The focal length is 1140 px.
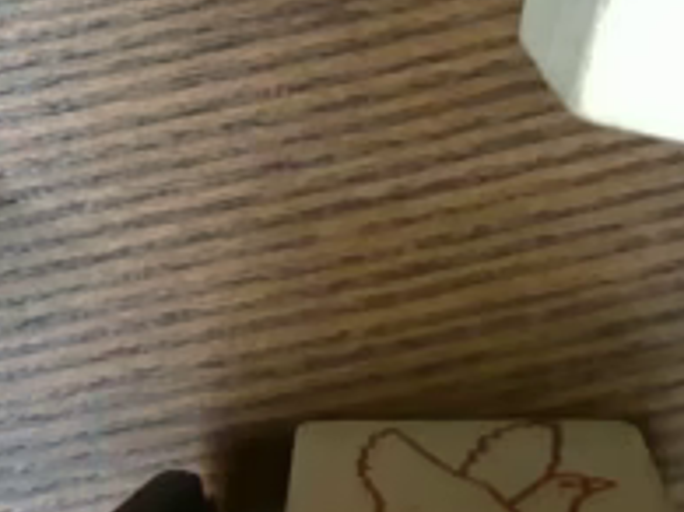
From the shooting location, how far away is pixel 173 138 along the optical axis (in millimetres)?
96

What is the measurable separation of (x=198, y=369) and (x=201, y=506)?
0.01 metres

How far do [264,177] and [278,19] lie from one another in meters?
0.01

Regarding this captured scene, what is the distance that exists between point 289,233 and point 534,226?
2.1 centimetres

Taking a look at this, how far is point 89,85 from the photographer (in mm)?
95

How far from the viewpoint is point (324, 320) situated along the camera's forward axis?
101 mm

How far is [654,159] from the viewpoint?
9.5 cm

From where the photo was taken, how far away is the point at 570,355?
0.10 m

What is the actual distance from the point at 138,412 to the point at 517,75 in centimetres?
4.4

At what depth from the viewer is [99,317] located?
102 millimetres

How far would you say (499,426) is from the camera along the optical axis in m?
0.10

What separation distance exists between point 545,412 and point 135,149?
1.68 inches

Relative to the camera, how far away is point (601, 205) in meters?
0.10

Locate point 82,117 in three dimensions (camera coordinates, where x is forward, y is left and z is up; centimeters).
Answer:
(9.6, 2.1, 1.2)

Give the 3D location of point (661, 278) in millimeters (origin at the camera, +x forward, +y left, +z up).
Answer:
(98, -28, -2)

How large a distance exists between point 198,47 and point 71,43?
10 mm

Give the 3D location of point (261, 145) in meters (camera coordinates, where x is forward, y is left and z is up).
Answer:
(0.096, 0.006, 0.009)

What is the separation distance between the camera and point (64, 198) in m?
0.10
